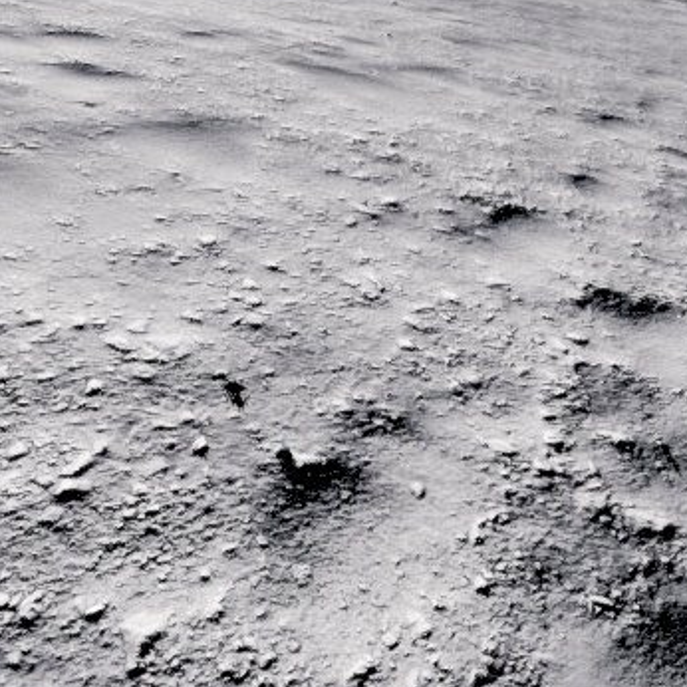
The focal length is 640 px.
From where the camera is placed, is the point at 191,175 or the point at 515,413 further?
the point at 191,175

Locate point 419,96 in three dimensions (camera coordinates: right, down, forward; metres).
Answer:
(0.78, -2.52, 6.23)

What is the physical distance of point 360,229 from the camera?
141 inches

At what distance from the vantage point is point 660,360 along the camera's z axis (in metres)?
3.16

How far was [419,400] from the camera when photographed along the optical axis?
2489 mm

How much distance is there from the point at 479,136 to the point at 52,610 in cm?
508

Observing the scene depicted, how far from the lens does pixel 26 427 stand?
1925 millimetres

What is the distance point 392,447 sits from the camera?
7.32 feet

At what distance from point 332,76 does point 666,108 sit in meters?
5.11

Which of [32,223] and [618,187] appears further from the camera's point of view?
[618,187]

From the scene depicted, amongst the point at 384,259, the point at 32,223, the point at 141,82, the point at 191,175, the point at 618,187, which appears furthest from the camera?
the point at 618,187

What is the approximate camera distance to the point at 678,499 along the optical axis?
2381mm

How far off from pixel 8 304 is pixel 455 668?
1913mm

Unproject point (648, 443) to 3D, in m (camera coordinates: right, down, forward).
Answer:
(1.26, 0.40, 2.62)

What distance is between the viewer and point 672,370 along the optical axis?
3109 mm

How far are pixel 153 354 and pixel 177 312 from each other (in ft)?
0.96

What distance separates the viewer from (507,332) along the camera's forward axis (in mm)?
3058

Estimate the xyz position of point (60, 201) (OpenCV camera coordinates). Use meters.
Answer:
(-1.37, -0.70, 3.07)

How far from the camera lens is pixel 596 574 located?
6.54 ft

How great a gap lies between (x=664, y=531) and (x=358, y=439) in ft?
3.62

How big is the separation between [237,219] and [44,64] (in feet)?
8.14

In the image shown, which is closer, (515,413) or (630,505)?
(630,505)

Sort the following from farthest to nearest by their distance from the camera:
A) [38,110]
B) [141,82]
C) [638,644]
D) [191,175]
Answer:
1. [141,82]
2. [38,110]
3. [191,175]
4. [638,644]
